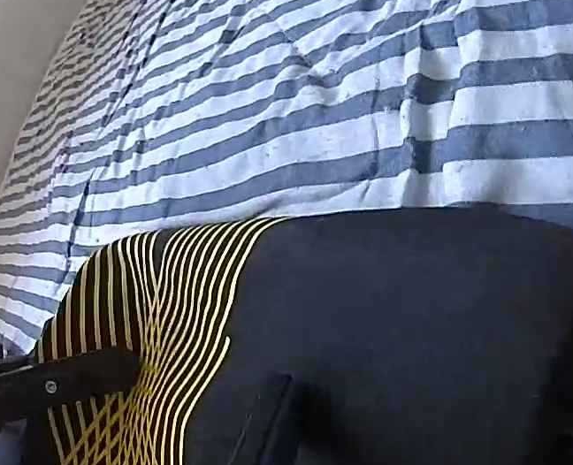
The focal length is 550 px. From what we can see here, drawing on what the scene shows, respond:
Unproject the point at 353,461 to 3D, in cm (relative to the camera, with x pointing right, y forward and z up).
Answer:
(1.2, 10.1, -4.5)

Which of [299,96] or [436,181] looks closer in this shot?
[436,181]

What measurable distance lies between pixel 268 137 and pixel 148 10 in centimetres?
31.7

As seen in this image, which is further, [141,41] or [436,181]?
[141,41]

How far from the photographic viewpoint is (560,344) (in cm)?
8.1

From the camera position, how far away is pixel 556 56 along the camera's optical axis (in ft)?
0.410

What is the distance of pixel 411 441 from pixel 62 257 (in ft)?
1.011

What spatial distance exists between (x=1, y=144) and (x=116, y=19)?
0.267 metres

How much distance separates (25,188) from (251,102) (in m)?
0.409

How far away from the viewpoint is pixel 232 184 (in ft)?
0.698

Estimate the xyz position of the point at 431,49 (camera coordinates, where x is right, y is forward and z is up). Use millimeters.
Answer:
(43, 160, 57)

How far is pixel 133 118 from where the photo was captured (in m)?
0.343

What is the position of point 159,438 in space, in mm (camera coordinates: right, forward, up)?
(-44, 172, -67)

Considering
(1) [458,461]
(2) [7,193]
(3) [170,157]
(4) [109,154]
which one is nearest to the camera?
(1) [458,461]

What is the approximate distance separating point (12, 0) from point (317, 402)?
0.796 meters

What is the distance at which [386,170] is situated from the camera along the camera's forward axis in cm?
15.3

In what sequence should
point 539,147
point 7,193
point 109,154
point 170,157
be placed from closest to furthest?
point 539,147 → point 170,157 → point 109,154 → point 7,193

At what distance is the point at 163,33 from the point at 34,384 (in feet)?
0.929

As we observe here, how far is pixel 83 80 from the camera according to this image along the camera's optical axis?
531mm

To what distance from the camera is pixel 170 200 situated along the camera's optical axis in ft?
0.822

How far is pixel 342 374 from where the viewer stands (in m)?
0.112

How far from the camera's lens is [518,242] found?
9.5cm
